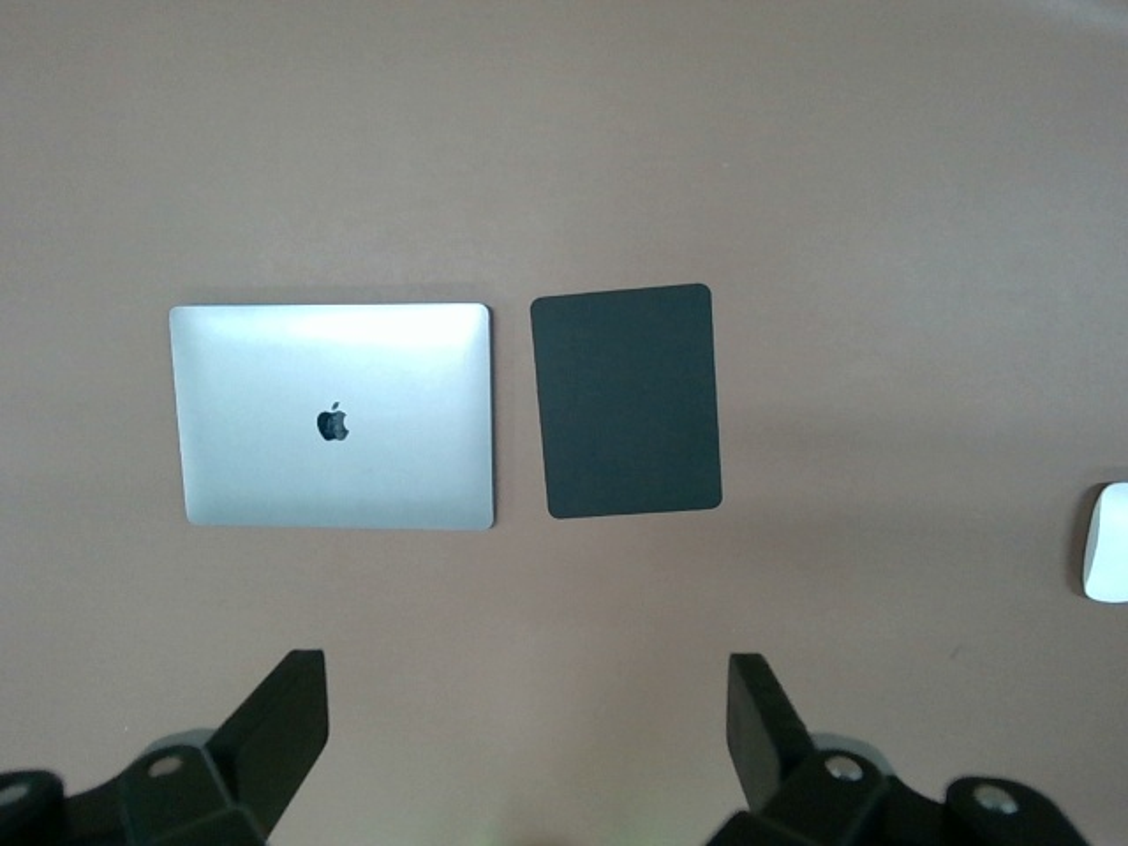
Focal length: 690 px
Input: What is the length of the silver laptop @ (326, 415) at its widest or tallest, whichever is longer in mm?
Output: About 304 mm.
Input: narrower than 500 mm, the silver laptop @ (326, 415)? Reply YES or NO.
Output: YES.
